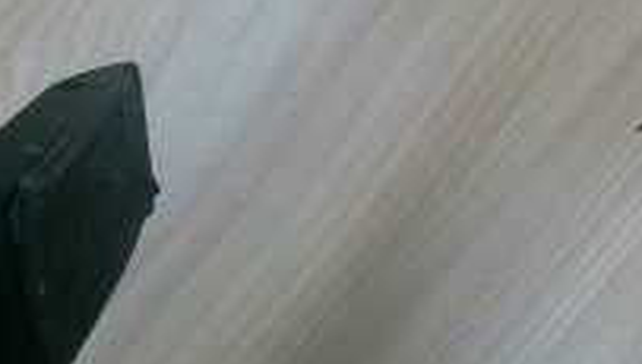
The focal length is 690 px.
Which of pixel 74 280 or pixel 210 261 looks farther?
pixel 210 261

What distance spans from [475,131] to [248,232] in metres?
0.07

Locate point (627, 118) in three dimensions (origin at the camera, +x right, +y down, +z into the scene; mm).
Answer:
(85, -17, 184)

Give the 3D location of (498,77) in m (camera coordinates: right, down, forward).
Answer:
(0.049, -0.029, 0.186)

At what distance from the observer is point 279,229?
17.1cm

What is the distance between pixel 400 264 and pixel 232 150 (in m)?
0.05

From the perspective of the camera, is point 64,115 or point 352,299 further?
point 352,299

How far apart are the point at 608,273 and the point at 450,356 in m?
0.05

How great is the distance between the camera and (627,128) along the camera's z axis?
0.18 m

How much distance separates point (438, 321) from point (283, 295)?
3.7 centimetres

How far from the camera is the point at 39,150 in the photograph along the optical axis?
80 mm

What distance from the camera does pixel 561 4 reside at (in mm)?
195

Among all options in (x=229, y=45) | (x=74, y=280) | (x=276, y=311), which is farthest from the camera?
(x=229, y=45)

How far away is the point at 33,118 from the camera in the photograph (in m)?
0.09

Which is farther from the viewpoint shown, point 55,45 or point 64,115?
point 55,45

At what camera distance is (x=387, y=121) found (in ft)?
0.59

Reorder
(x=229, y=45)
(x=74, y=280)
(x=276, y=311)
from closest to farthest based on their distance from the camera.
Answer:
(x=74, y=280) < (x=276, y=311) < (x=229, y=45)

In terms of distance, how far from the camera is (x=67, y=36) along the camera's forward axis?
0.609ft

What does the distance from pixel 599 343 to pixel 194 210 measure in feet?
0.34

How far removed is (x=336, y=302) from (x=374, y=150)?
0.131ft

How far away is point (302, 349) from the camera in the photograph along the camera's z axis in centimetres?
16.3

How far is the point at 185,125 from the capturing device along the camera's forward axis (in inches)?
7.05

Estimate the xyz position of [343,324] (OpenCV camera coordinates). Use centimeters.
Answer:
(0.5, 3.3, 16.5)
